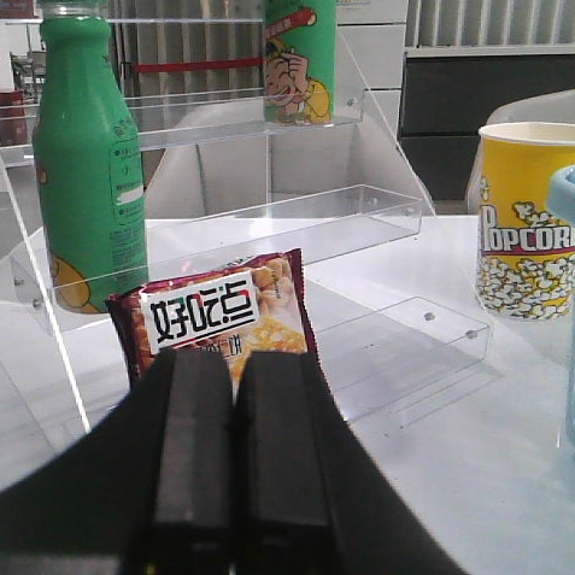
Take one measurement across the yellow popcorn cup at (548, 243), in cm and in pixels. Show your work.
True span ≈ 19.5 cm
Edges: (547, 319), (550, 123)
Span in pixels = √((550 - 547)² + (319 - 123)²) = 196 px
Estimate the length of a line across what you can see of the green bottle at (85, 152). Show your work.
True span ≈ 6.2 cm
Edges: (35, 158), (137, 146)
Span in pixels = √((137 - 35)² + (158 - 146)²) = 103 px
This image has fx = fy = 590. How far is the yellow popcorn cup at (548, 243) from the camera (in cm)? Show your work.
Depth = focal length · true span / span in pixels = 590 · 19.5 / 196 = 58.7 cm
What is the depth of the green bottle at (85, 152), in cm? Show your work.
Depth = focal length · true span / span in pixels = 590 · 6.2 / 103 = 35.5 cm
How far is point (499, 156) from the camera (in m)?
0.548
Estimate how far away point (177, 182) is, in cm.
101.1
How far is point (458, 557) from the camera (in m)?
0.324
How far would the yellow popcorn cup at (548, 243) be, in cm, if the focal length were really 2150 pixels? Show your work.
Depth = focal length · true span / span in pixels = 2150 · 19.5 / 196 = 213.9 cm
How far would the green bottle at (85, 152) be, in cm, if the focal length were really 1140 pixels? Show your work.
Depth = focal length · true span / span in pixels = 1140 · 6.2 / 103 = 68.6 cm
